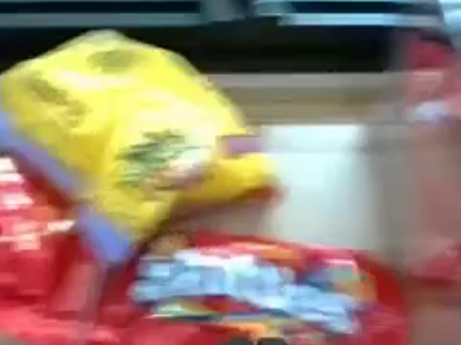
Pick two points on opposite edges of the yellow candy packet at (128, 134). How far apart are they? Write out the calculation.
True size ~ 5.2 cm
Edges: (68, 191), (196, 71)
Size in the image = sqrt((196 - 68)**2 + (191 - 71)**2) = 175 px
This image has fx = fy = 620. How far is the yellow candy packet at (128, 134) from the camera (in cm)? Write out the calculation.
Distance from the camera = focal length * true size / size in the image = 620 * 5.2 / 175 = 18.4 cm
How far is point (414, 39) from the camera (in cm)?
21.0
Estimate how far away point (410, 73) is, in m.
0.210
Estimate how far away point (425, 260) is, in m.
0.174
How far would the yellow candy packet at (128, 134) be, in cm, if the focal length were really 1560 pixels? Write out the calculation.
Distance from the camera = focal length * true size / size in the image = 1560 * 5.2 / 175 = 46.4 cm
